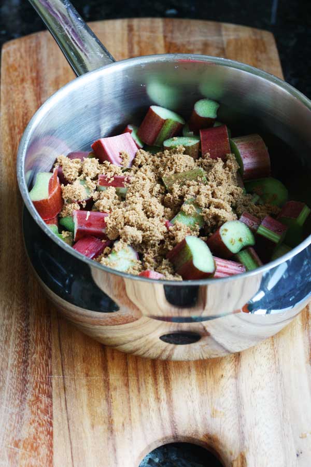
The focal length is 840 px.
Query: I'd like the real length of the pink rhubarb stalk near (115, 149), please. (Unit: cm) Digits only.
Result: 2.8
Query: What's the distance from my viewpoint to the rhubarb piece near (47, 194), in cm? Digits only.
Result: 49.8
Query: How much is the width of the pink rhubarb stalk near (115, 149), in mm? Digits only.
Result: 18
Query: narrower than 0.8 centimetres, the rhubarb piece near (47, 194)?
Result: nope
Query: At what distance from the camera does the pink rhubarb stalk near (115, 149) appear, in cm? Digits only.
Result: 53.0
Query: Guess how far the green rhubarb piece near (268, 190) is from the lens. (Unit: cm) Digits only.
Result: 52.7
